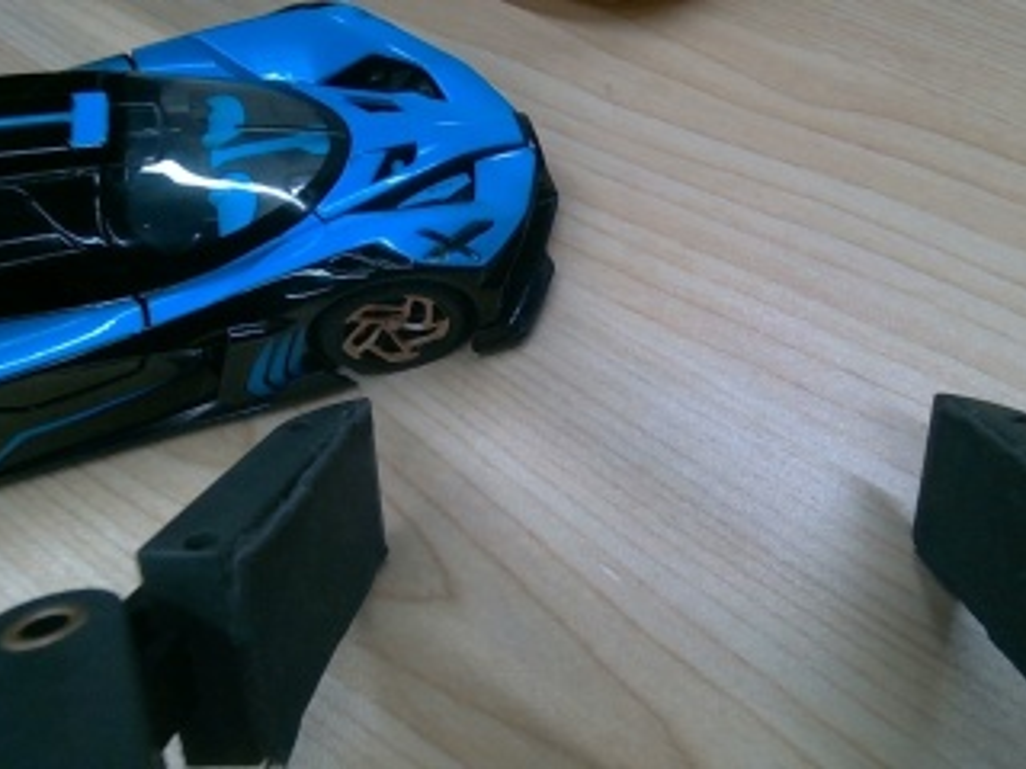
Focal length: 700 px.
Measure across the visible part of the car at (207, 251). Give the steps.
True size ≈ 6.3 cm
Endpoints: (152, 47), (249, 406)
Size in pixels = sqrt((249 - 152)^2 + (406 - 47)^2) = 372 px
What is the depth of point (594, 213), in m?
0.133
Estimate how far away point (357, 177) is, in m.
0.107
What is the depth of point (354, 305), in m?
0.102
